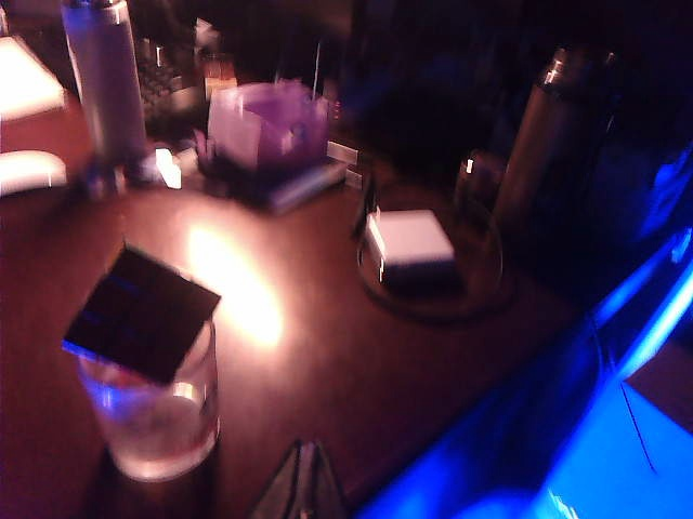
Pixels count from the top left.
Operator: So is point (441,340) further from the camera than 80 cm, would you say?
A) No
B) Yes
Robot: A)
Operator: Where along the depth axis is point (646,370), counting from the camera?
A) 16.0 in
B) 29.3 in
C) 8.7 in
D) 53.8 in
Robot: A)
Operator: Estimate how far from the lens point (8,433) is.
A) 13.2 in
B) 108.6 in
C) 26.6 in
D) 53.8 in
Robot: A)
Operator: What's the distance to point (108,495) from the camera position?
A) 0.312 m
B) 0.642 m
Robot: A)
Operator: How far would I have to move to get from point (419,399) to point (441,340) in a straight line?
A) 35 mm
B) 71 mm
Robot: B)
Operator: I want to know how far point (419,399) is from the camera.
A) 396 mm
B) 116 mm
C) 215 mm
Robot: A)
